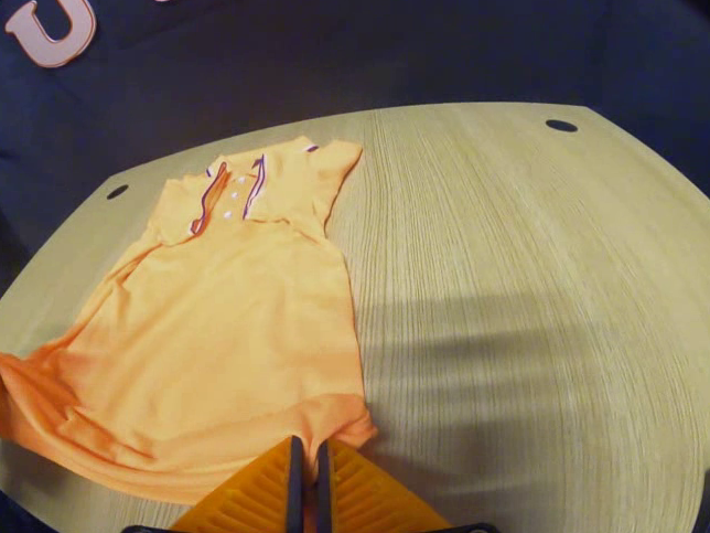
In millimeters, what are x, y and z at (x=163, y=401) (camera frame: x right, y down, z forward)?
(-130, 105, 202)

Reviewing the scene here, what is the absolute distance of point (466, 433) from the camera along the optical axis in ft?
0.54

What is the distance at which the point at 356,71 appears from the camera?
0.55 metres

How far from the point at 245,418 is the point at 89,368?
170 mm

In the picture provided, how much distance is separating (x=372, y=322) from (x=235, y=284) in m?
0.13

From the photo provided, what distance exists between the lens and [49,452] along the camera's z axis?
0.429 feet

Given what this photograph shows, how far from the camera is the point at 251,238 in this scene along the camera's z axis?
1.097ft

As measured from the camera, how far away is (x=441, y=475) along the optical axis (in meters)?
0.15

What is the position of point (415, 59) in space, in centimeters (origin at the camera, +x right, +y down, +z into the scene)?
(12.1, -41.8, 52.4)

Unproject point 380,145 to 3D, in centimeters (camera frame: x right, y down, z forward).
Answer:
(4.1, -19.4, 47.3)

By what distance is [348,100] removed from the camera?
605 mm

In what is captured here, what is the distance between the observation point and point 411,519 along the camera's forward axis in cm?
7.8

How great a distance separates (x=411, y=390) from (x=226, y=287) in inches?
7.15

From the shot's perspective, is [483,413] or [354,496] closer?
[354,496]

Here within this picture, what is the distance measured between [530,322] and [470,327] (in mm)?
43

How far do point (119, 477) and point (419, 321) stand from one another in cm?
22.6

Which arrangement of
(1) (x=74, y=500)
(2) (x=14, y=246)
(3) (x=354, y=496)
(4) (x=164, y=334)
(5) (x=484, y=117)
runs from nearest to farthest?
1. (3) (x=354, y=496)
2. (1) (x=74, y=500)
3. (4) (x=164, y=334)
4. (5) (x=484, y=117)
5. (2) (x=14, y=246)

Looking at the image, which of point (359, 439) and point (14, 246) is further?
point (14, 246)

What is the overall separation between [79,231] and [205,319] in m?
0.44

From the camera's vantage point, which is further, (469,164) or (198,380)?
(469,164)

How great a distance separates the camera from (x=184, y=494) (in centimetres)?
13.9

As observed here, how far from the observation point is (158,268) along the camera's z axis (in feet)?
1.08

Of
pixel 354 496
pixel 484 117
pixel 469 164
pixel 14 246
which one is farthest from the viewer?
pixel 14 246
